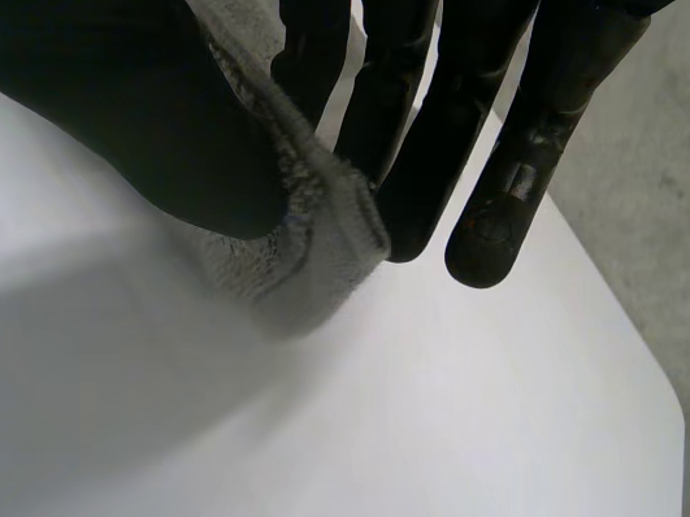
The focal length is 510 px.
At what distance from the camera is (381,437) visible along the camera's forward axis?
0.235 m

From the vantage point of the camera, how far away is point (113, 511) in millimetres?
147

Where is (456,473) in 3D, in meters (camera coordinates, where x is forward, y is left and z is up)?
(0.260, -0.057, -0.110)

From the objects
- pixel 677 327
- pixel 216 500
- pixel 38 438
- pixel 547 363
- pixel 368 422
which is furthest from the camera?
pixel 677 327

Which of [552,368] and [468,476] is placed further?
[552,368]

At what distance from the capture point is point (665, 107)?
54.2 centimetres

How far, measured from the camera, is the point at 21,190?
17.3cm

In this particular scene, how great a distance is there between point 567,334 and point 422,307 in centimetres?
20.5

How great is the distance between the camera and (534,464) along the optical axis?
0.314 meters

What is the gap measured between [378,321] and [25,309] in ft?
0.548

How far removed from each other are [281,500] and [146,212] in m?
0.124

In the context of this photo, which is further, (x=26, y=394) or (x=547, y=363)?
(x=547, y=363)

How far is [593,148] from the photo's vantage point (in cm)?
58.7

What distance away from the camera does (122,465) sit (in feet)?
0.506

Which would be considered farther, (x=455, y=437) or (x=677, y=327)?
(x=677, y=327)

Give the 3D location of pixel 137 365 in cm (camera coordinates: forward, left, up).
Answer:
(17.2, 7.2, -3.7)

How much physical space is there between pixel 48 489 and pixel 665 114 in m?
0.618

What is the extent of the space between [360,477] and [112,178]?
161mm

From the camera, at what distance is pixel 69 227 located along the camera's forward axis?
17.9 centimetres

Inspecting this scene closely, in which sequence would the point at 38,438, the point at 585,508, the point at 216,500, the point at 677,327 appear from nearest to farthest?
the point at 38,438
the point at 216,500
the point at 585,508
the point at 677,327

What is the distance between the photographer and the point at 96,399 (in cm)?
15.8

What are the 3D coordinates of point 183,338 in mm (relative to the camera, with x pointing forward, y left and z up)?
(190, 61, -30)
